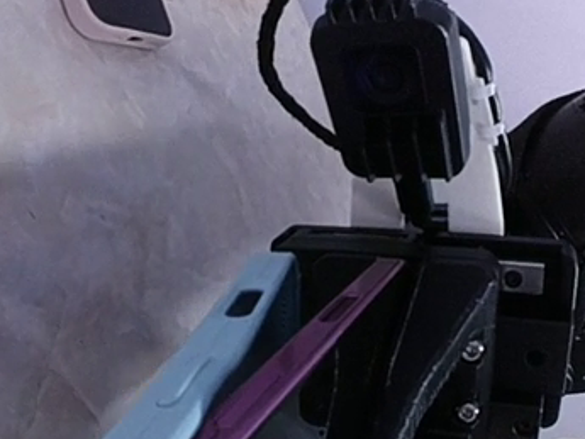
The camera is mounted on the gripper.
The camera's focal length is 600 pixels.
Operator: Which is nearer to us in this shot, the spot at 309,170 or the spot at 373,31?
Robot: the spot at 373,31
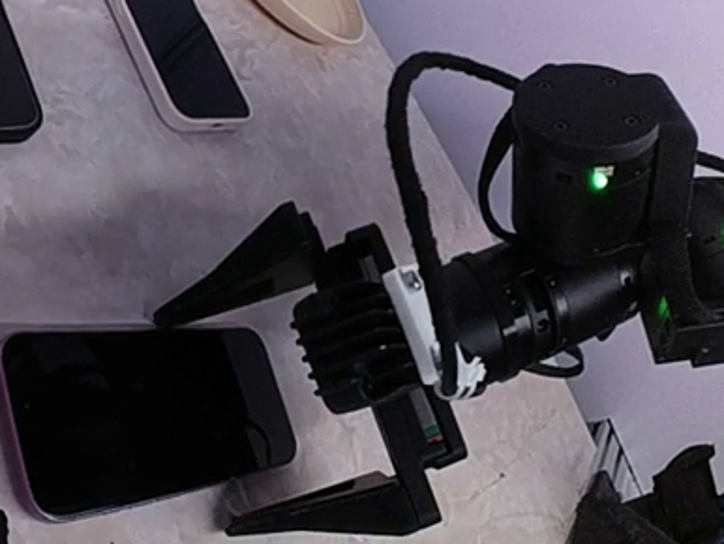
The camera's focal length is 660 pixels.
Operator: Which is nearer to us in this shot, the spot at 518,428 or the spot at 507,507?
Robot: the spot at 507,507
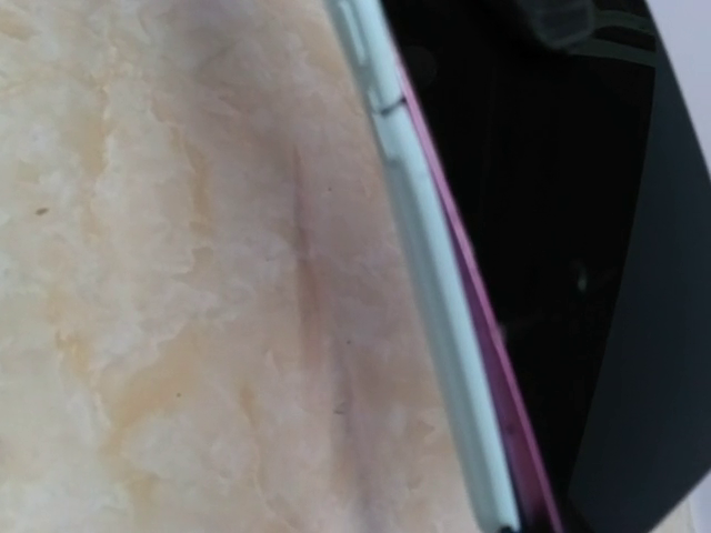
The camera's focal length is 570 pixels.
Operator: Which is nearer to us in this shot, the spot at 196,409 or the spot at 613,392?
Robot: the spot at 613,392
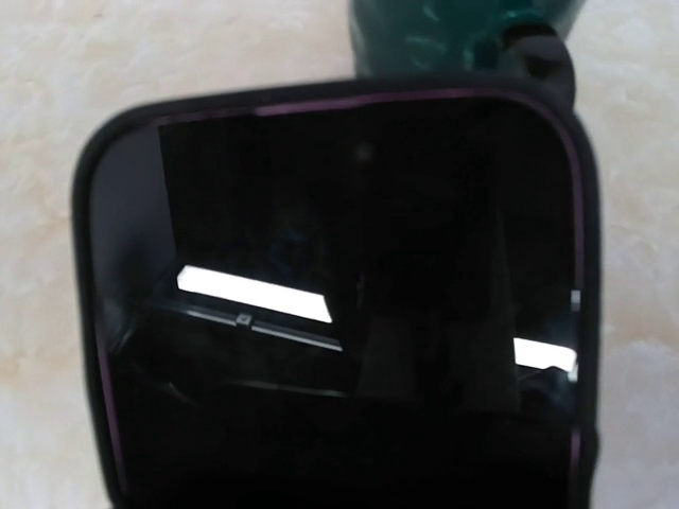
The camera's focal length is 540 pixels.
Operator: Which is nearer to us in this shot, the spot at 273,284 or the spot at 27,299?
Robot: the spot at 273,284
